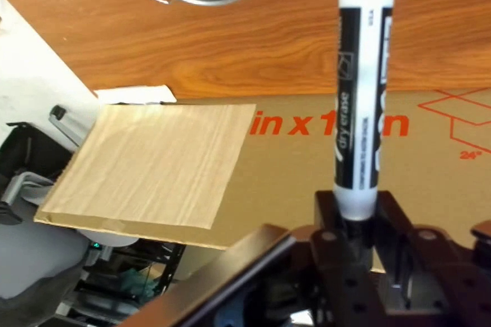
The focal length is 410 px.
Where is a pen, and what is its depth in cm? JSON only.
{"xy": [360, 99], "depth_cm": 13.6}
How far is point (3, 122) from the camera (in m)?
2.391
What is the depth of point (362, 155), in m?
0.145
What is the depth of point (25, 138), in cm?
230.4
